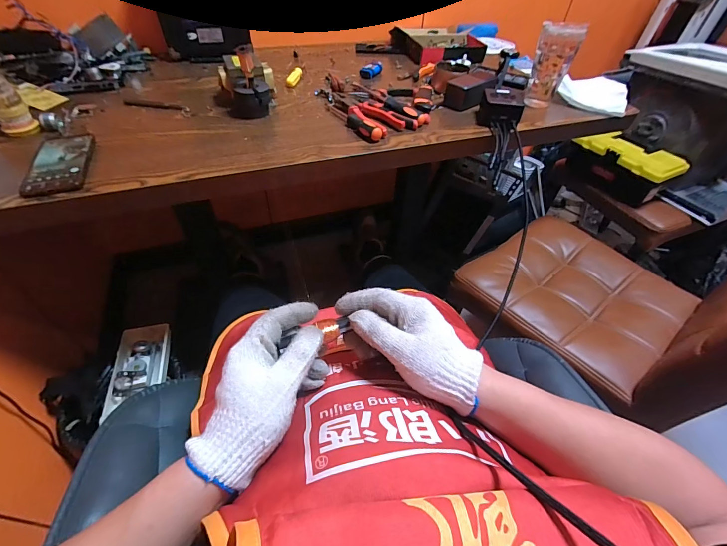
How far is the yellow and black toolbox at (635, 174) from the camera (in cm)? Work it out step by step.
Edges: (572, 139), (672, 180)
True span across the view ≈ 34.2 cm
Apparent span = √((672 − 572)² + (180 − 139)²) = 108 px
Focal length ≈ 340 px
Distance = focal length × true span ÷ apparent span = 340 × 34.2 ÷ 108 = 107.7 cm
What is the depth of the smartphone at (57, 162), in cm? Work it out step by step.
Edges: (20, 195), (94, 137)
True span across the view ≈ 14.2 cm
Apparent span = √((94 − 20)² + (195 − 137)²) = 94 px
Distance = focal length × true span ÷ apparent span = 340 × 14.2 ÷ 94 = 51.4 cm
